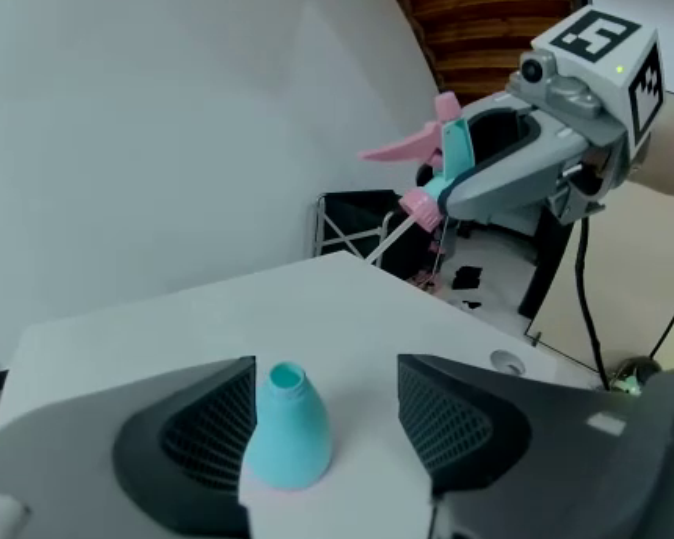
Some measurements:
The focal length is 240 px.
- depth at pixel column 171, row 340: 326 millimeters
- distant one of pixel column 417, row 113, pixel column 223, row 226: Pixel column 417, row 113
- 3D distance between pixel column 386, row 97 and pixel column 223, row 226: 1420 millimeters
